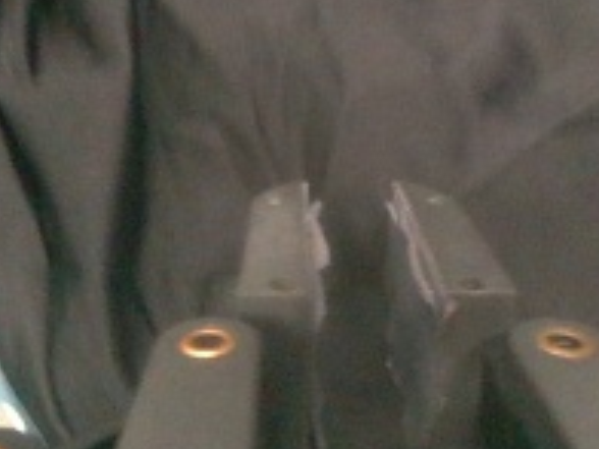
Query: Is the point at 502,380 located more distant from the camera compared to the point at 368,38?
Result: no
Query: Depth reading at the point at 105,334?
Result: 0.144m
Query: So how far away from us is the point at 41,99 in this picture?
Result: 0.146m
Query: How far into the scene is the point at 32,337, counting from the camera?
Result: 0.146m
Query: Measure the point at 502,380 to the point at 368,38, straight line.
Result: 0.104m
